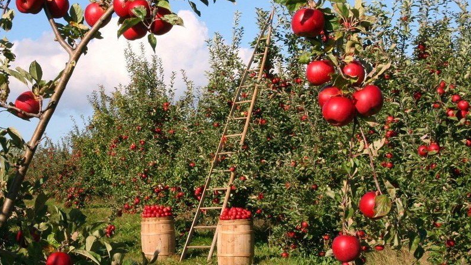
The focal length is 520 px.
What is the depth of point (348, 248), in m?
1.66
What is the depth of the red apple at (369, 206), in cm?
152.0
